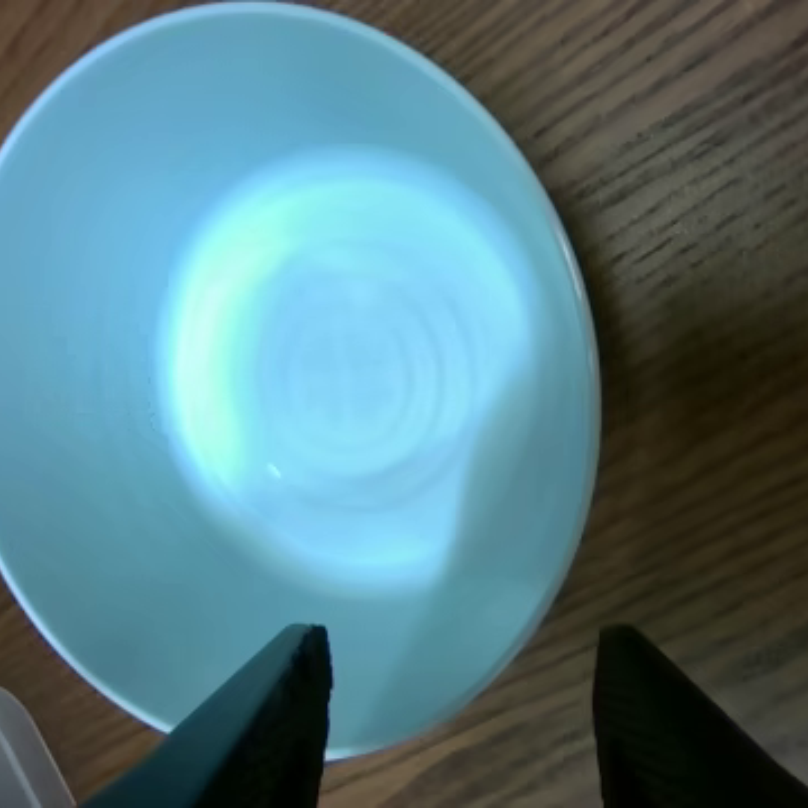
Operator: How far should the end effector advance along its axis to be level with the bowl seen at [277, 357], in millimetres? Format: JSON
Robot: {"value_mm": 81}
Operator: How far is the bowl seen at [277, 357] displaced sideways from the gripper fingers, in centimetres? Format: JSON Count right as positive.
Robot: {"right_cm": -3.9}
